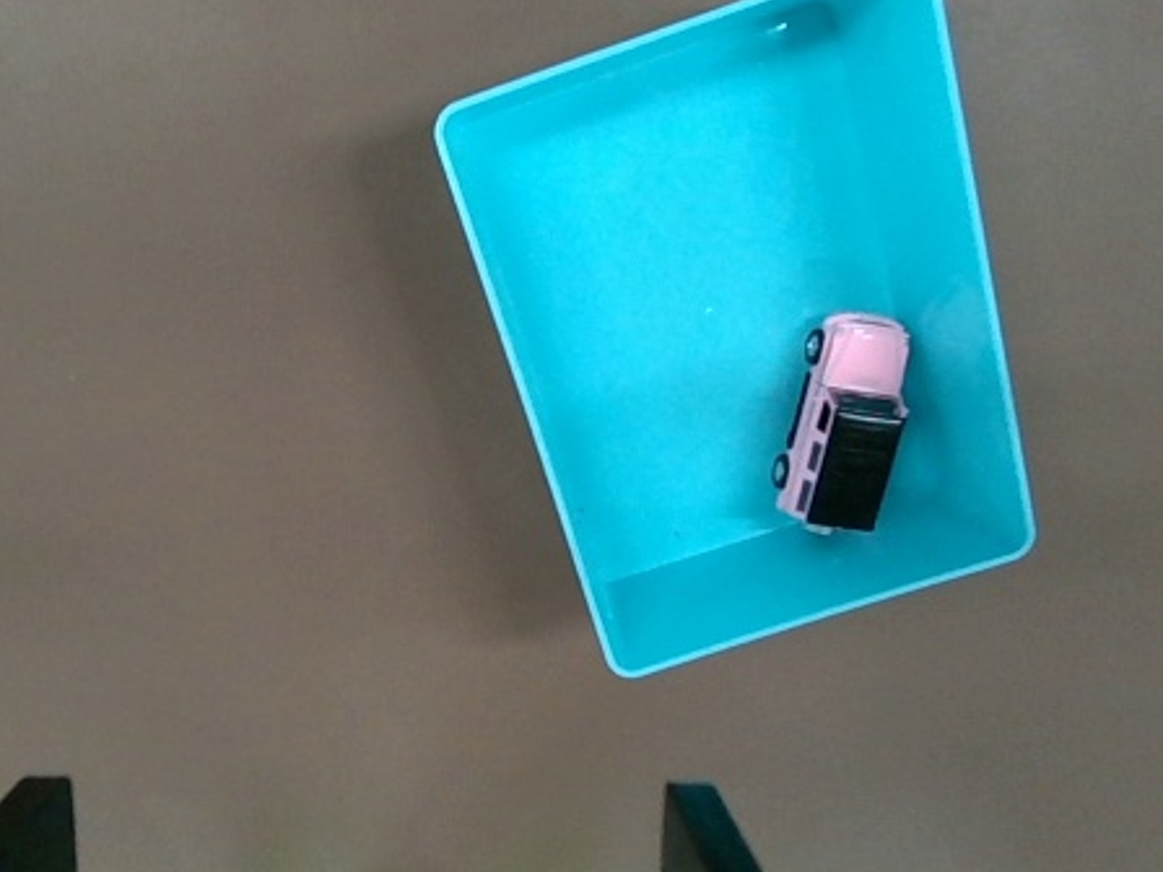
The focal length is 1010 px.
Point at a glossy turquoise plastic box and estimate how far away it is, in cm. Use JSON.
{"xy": [741, 175], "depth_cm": 57.8}
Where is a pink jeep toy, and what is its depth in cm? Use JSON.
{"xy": [834, 463], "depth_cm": 57.1}
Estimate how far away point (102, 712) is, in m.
0.67
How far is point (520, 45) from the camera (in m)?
0.56
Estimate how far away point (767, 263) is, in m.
0.59
